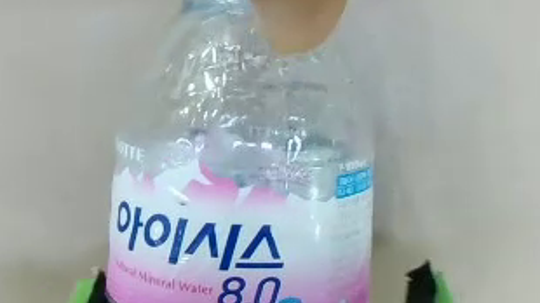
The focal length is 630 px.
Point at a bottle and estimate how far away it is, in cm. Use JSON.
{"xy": [241, 185], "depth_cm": 11.6}
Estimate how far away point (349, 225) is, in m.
0.122
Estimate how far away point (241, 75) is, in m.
0.120
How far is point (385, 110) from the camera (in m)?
0.163
